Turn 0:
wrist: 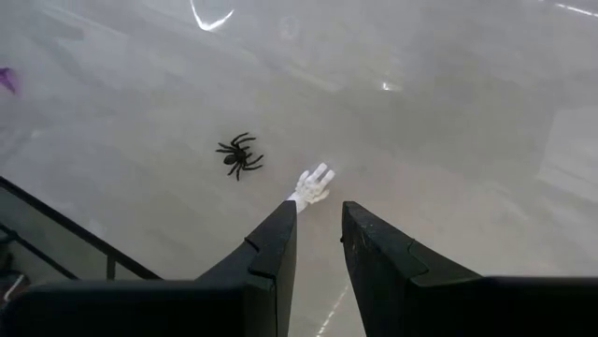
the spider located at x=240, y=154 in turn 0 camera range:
19.4 cm
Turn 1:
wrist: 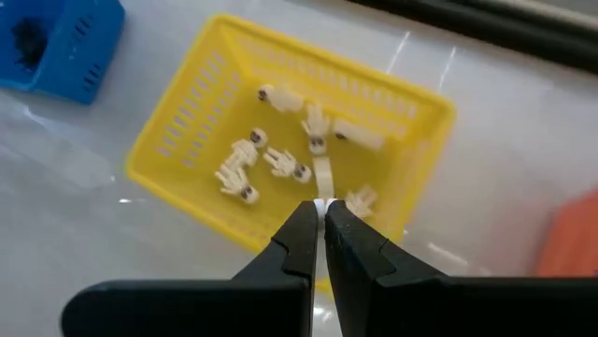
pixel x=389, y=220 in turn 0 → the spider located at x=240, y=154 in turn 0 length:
9.8 cm
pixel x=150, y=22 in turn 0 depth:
19.1 cm
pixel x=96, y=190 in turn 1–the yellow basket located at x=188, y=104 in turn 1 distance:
11.5 cm
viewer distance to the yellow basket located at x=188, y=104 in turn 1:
19.3 cm
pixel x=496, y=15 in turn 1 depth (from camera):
20.7 cm
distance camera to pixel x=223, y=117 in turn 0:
19.1 cm
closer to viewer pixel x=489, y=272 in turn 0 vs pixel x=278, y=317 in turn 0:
pixel x=278, y=317 in turn 0
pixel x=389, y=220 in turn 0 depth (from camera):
16.9 cm
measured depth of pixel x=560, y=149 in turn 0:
12.9 cm
